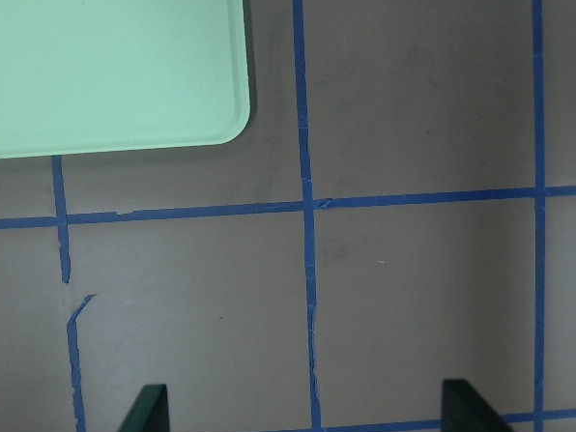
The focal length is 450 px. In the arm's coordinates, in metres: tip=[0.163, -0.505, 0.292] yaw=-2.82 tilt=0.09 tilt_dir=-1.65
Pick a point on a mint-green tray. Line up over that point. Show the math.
Mint-green tray: at (93, 75)
Going straight down, the gripper lands at: (273, 281)
Offset right in the picture ≈ -0.170 m
Offset up in the picture ≈ 0.203 m
Picture right, in the arm's axes = (cos(yaw), sin(yaw)) = (cos(-2.82), sin(-2.82)) = (-0.949, -0.316)
Picture up, in the arm's axes = (-sin(yaw), cos(yaw)) = (0.316, -0.949)
Move = offset right × picture right + offset up × picture up = -0.170 × (-0.949, -0.316) + 0.203 × (0.316, -0.949) = (0.225, -0.139) m
Target = tip + move = (0.163, -0.505) + (0.225, -0.139) = (0.388, -0.644) m
Length of the move = √(0.225² + (-0.139)²) = 0.264 m
Lined up to begin with (within 0.02 m)? 0.264 ≥ 0.02, so no
